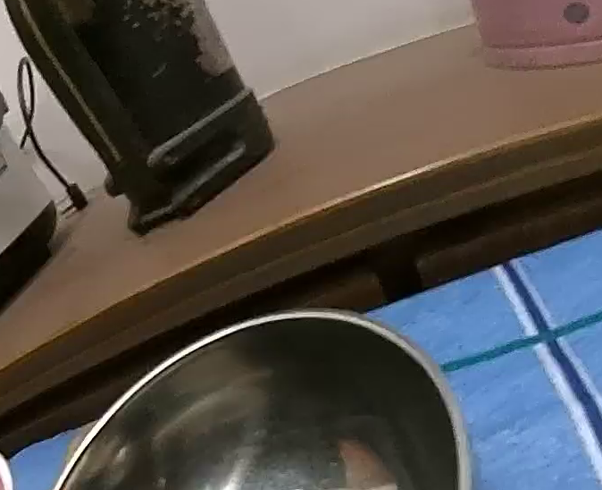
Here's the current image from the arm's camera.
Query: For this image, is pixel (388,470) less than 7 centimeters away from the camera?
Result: Nope.
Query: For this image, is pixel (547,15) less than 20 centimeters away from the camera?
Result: Nope.
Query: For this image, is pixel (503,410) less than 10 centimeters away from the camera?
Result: Nope.
